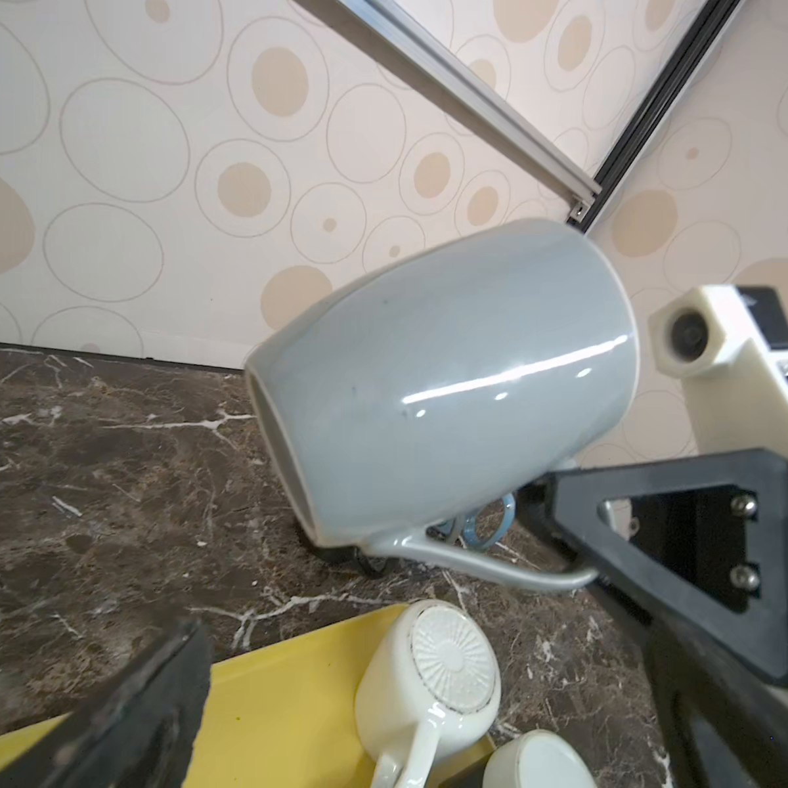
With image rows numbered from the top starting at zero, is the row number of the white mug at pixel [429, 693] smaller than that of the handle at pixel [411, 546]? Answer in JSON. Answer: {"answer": "no"}
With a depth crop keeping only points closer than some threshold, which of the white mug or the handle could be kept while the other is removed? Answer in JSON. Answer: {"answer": "the handle"}
